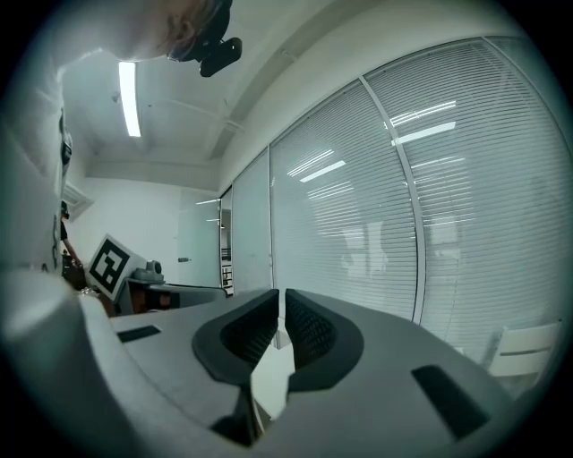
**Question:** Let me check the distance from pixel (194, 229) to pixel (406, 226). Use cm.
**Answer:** 314.5 centimeters

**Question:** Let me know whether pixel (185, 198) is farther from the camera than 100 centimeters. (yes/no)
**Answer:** yes

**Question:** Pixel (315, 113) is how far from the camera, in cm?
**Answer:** 90.8 centimeters

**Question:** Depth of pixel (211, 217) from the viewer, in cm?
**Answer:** 279.0 centimeters

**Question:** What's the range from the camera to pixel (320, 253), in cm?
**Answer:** 84.8 centimeters

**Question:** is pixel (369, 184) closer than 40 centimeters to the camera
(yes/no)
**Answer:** no

